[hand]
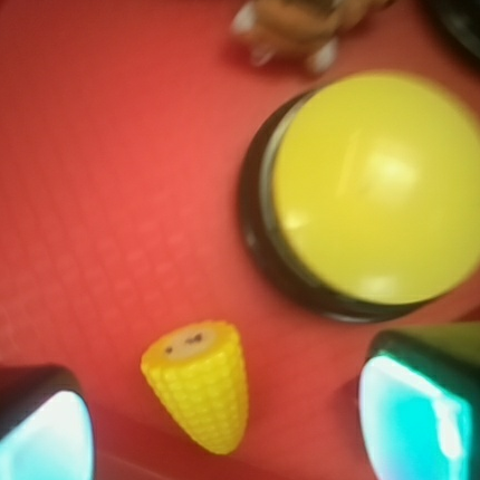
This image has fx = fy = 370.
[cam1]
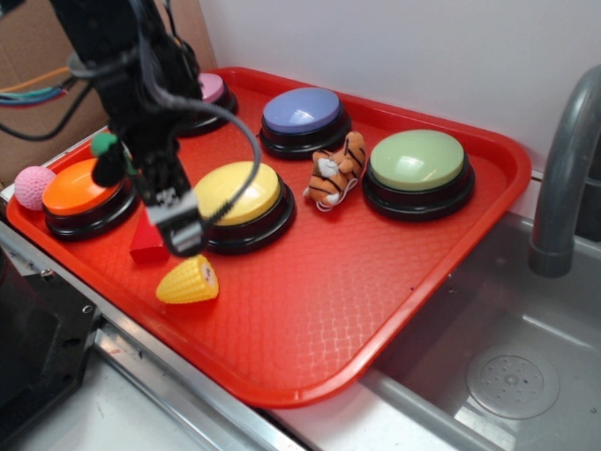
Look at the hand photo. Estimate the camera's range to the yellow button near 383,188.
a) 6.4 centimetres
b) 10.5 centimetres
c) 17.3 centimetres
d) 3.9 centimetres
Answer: b
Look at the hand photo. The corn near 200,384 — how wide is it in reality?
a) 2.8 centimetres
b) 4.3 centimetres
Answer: a
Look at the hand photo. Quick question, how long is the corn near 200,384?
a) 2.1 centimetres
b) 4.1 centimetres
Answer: b
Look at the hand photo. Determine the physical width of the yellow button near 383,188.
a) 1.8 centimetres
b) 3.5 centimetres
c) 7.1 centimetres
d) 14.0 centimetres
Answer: c
